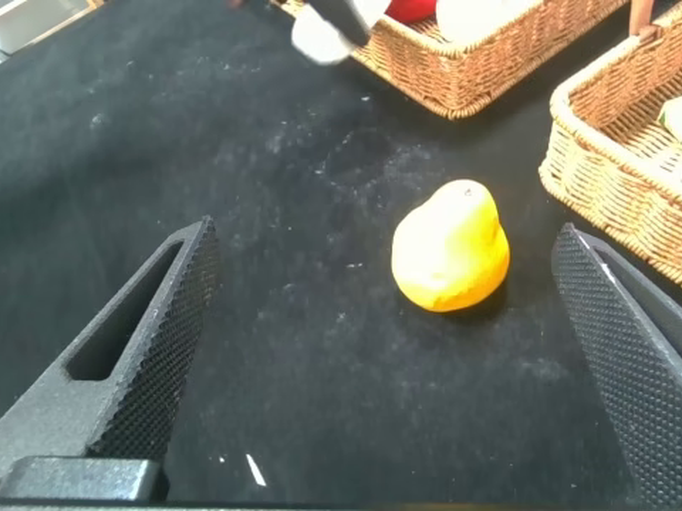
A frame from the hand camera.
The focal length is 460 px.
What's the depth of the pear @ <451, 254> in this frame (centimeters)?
26.1 cm

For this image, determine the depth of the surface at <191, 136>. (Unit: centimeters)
46.5 cm

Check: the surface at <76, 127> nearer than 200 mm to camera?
no

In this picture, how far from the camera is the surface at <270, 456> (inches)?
11.0 in

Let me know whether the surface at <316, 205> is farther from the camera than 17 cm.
yes

